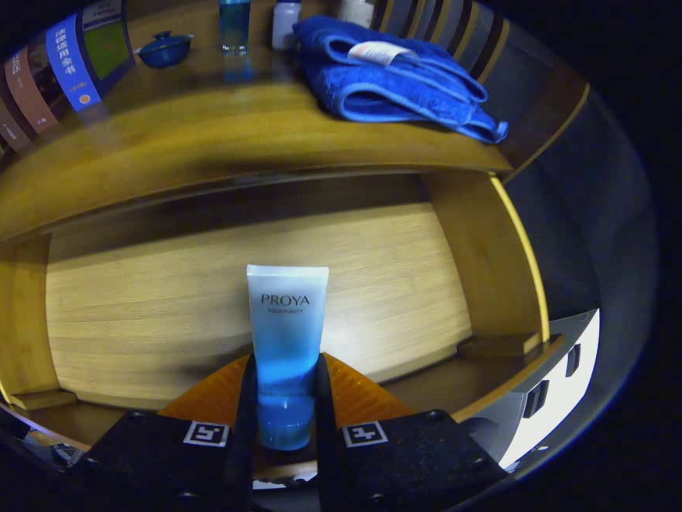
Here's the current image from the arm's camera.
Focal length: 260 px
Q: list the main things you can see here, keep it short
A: proya tube, gripper, wooden shelf, books, towel, small lidded pot, bottles
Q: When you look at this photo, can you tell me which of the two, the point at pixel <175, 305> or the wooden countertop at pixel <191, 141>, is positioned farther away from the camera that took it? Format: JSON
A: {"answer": "point at pixel <175, 305>"}
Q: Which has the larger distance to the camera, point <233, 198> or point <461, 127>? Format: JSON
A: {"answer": "point <233, 198>"}
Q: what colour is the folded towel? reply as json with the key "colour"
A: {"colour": "blue"}
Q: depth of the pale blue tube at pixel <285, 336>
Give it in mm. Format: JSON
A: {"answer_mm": 119}
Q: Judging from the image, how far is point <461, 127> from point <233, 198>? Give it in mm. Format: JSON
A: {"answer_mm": 239}
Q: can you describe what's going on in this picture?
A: a gripper with two dark jaws and orange parts is holding a tube in front of an open wooden compartment. the wooden surface above it has some books, a folded cloth, a small lidded pot and a few bottles or containers on it.
